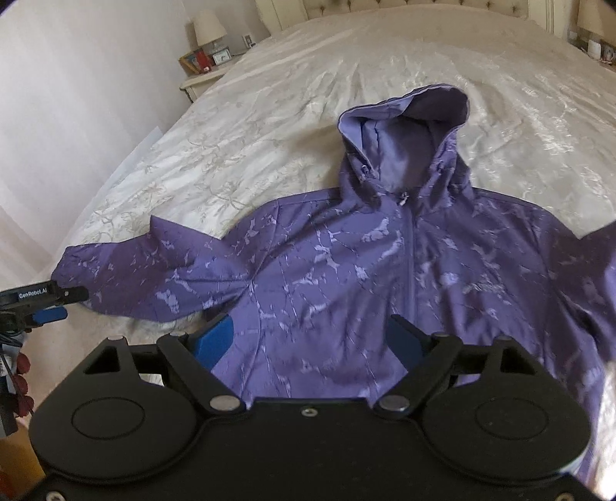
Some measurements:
distance from camera to the surface at (334, 124)?

approx. 49.1 cm

If I'm looking through this camera, how far away is the surface at (370, 165)?

approx. 37.8 cm

is the surface at (418, 316) behind the surface at (359, 139) depth-wise

nope

Calculate the distance from the surface at (418, 316) to the surface at (110, 139).

approx. 141.8 cm

Estimate how far from the lens the surface at (110, 139) is.

approx. 101.0 cm

So how far away from us is the surface at (205, 120) in this picture?

approx. 62.3 cm

What's the range from the camera to the surface at (200, 205)?

approx. 43.3 cm

